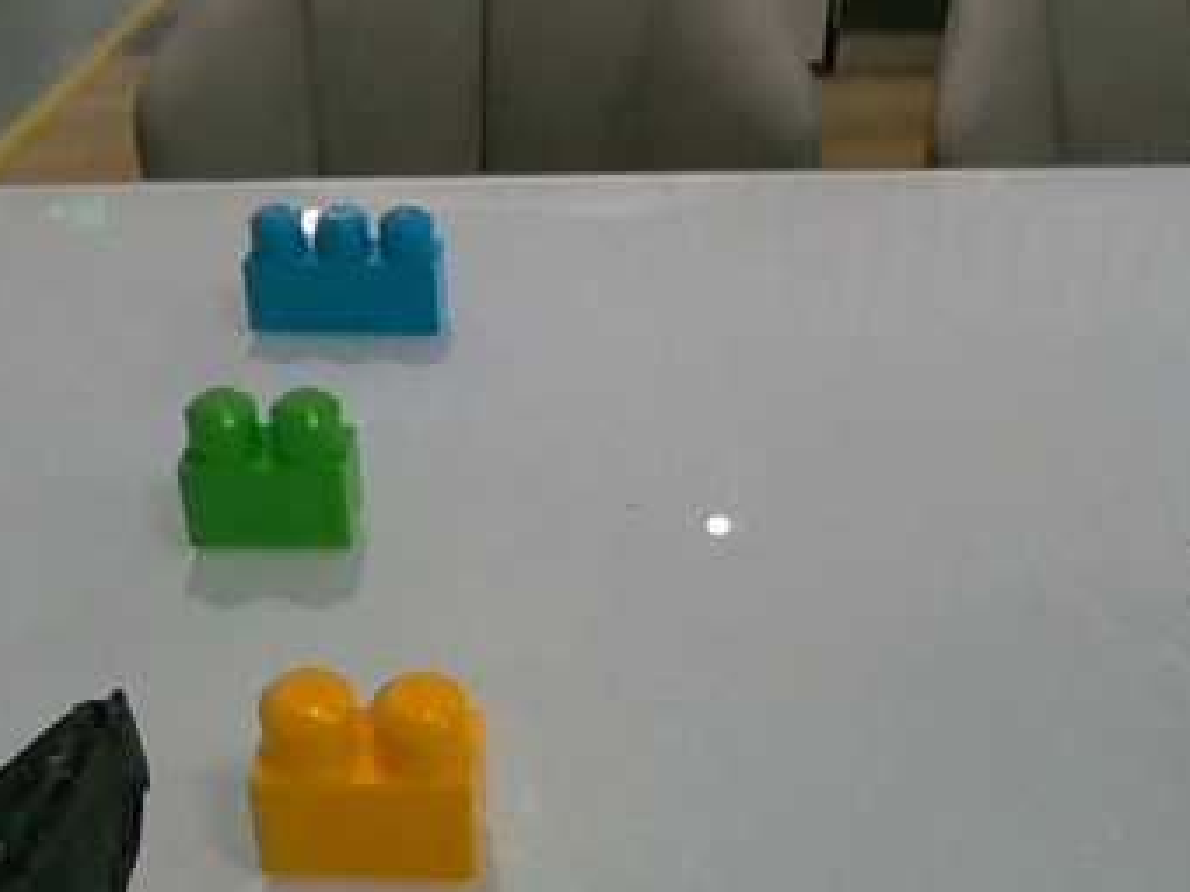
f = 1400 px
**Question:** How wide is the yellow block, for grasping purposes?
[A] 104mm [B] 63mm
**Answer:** [B] 63mm

